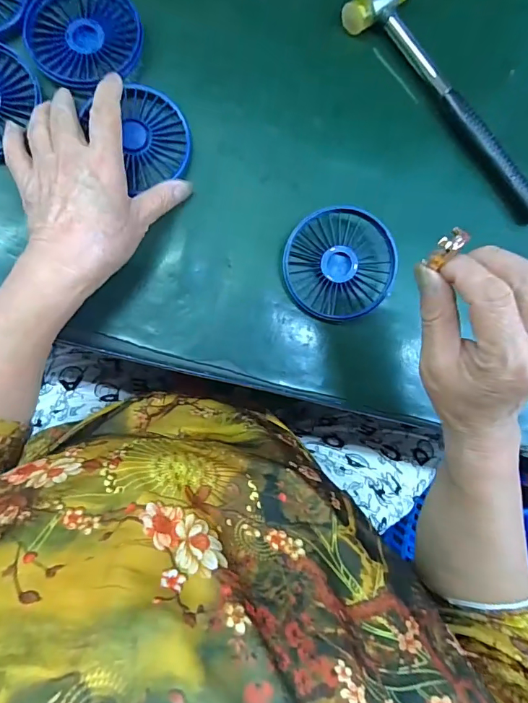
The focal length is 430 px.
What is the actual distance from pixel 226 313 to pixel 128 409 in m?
0.13

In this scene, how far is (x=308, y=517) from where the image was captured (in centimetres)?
26.1

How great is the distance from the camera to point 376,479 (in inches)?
21.91

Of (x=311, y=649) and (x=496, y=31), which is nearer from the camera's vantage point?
(x=311, y=649)

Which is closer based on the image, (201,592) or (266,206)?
(201,592)

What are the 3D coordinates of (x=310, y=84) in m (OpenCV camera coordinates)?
(0.039, -0.226, 0.363)

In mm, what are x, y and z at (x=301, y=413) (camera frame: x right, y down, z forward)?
(63, 106, 745)

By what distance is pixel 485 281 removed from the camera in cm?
22.4

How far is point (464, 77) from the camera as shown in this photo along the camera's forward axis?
1.406ft

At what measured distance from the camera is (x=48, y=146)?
11.34 inches

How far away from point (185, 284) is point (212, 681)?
0.844 feet

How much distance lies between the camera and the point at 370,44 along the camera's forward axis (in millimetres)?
369

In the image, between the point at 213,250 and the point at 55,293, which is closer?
the point at 55,293

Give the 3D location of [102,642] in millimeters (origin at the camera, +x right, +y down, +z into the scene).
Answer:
(-62, 111, 165)

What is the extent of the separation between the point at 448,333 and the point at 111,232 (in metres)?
0.22

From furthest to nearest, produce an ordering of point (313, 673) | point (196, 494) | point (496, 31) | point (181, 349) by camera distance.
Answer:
point (496, 31)
point (181, 349)
point (196, 494)
point (313, 673)

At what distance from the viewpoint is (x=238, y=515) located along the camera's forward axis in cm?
24.8

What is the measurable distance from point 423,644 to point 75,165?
33.8 cm

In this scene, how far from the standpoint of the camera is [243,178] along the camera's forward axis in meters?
0.35

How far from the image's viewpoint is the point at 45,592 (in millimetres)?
186

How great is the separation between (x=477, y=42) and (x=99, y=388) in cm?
52.9

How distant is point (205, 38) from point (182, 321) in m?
0.23

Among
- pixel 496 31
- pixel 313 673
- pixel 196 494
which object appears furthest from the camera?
pixel 496 31
